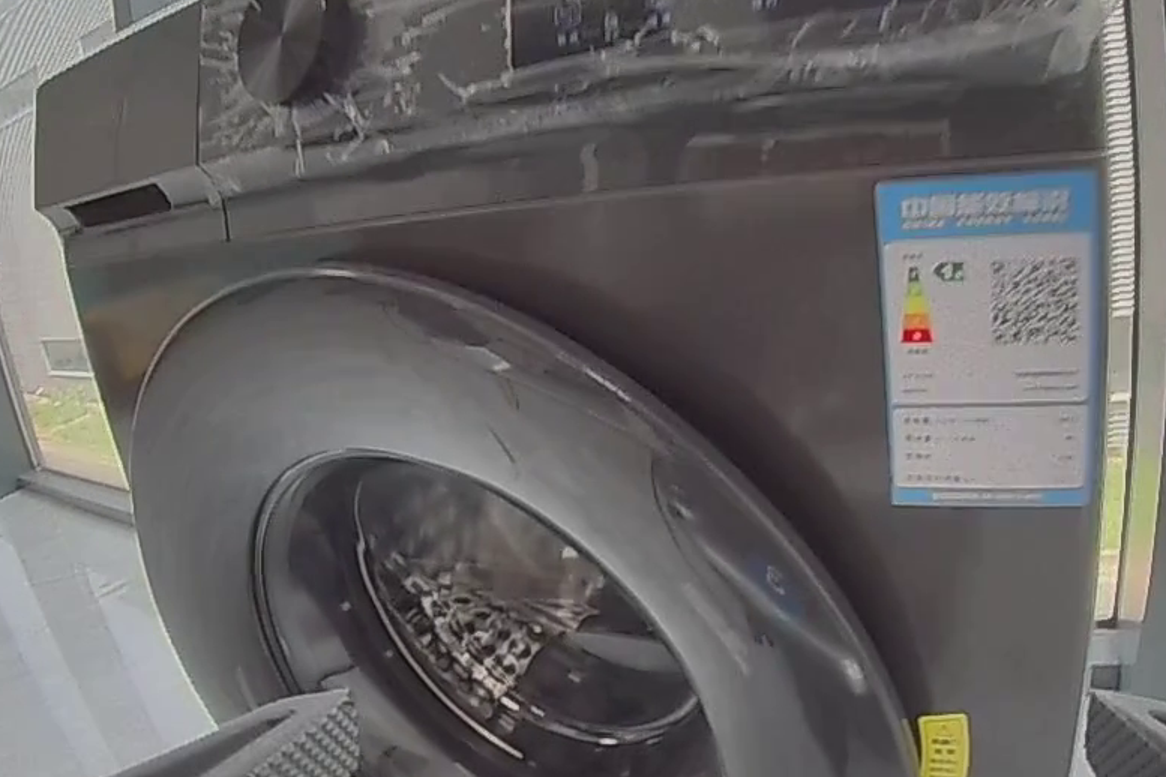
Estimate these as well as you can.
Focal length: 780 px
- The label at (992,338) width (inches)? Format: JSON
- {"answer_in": 2.6}
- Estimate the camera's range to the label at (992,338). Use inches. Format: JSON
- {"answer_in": 9.2}
